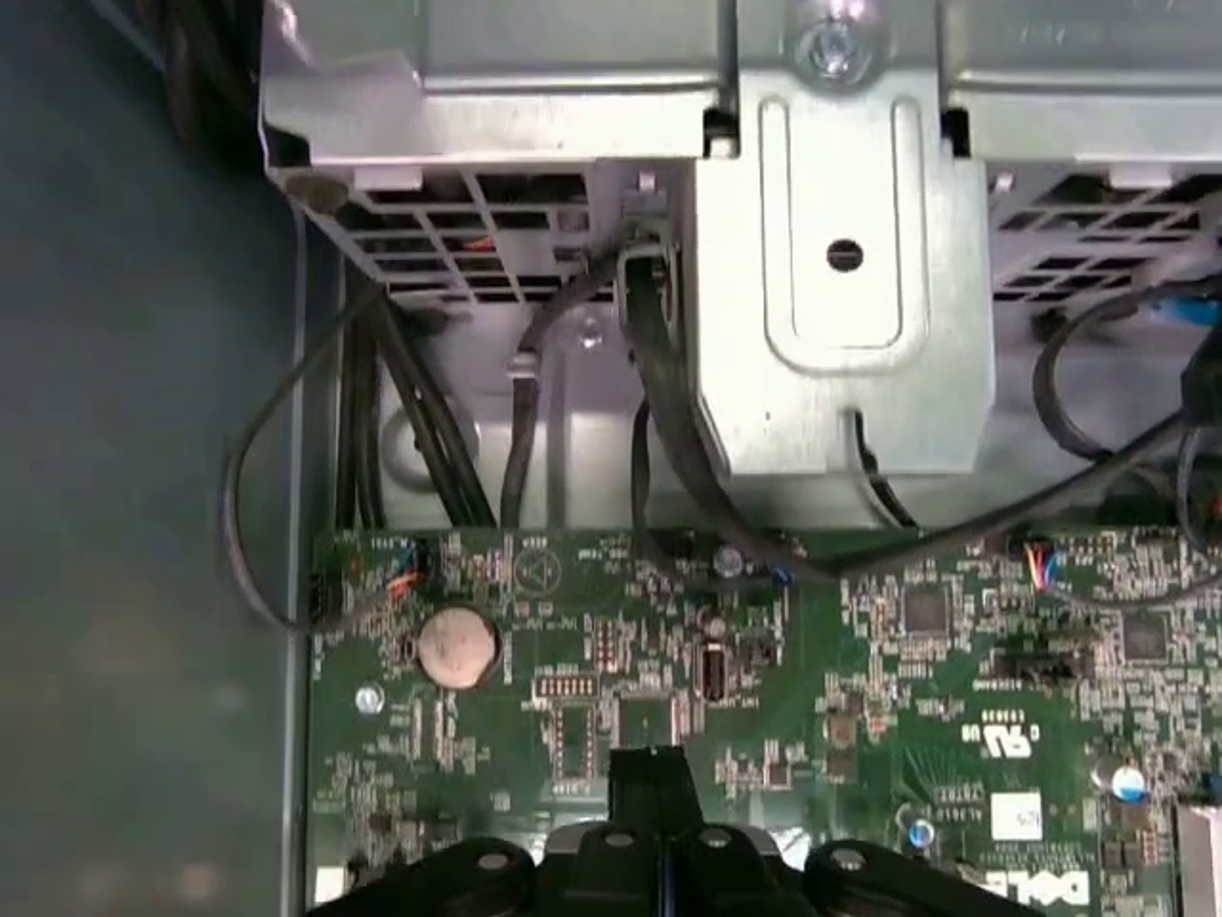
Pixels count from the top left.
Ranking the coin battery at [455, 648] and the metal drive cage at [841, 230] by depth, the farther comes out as the coin battery.
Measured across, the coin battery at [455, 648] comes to 0.02 m.
